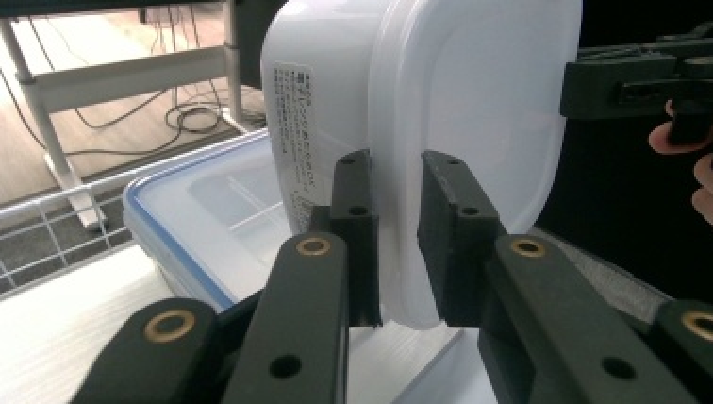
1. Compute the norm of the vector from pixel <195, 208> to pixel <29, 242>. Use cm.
approx. 148 cm
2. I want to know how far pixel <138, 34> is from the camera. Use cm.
approx. 235 cm
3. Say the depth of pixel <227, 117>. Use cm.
approx. 204 cm
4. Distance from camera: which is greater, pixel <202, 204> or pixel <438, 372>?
pixel <438, 372>
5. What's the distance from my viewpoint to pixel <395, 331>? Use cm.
approx. 46 cm
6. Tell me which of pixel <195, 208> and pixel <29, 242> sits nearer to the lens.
pixel <195, 208>
